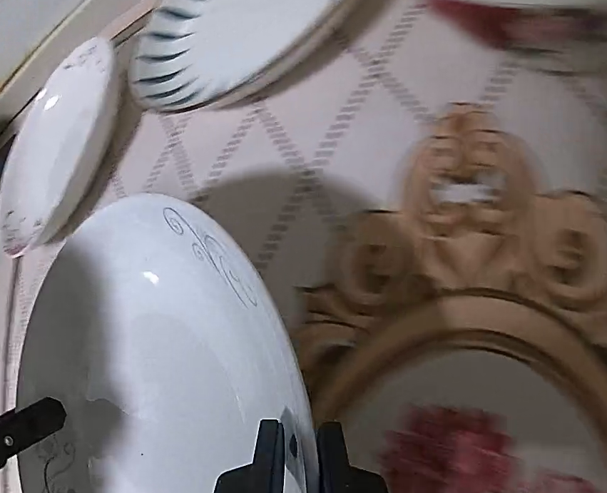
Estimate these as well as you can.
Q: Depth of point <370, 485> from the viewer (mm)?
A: approx. 79 millimeters
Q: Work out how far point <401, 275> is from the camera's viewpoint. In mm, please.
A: approx. 160 millimeters
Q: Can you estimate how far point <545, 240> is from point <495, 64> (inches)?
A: approx. 3.1 inches
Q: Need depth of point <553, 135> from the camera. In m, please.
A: approx. 0.141 meters
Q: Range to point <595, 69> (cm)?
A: approx. 13.6 centimeters
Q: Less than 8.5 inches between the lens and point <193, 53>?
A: nope
